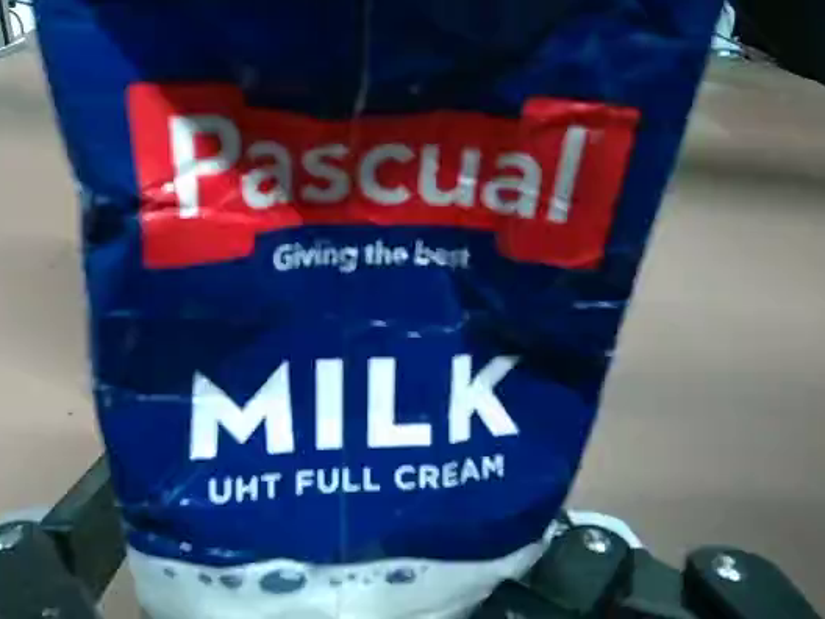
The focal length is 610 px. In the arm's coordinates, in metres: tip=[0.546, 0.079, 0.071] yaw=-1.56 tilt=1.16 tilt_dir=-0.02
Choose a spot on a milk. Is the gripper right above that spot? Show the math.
Milk: at (355, 307)
Going straight down, the gripper lands at: (317, 605)
Error right in the image ≈ 0.003 m
Error up in the image ≈ -0.052 m, ignoring height (the point only appears above the landing spot because of the viewpoint)
Image right, in the arm's axes = (cos(yaw), sin(yaw)) = (cos(-1.56), sin(-1.56)) = (0.011, -1.000)
Image up, in the arm's axes = (-sin(yaw), cos(yaw)) = (1.000, 0.011)
Move = error right × image right + error up × image up = 0.003 × (0.011, -1.000) + (-0.052) × (1.000, 0.011) = (-0.052, -0.004) m
New position = tip + move = (0.546, 0.079) + (-0.052, -0.004) = (0.494, 0.075) m
Length of the move = √((-0.052)² + (-0.004)²) = 0.052 m
Lined up (within 0.02 m)? 0.052 ≥ 0.02, so no
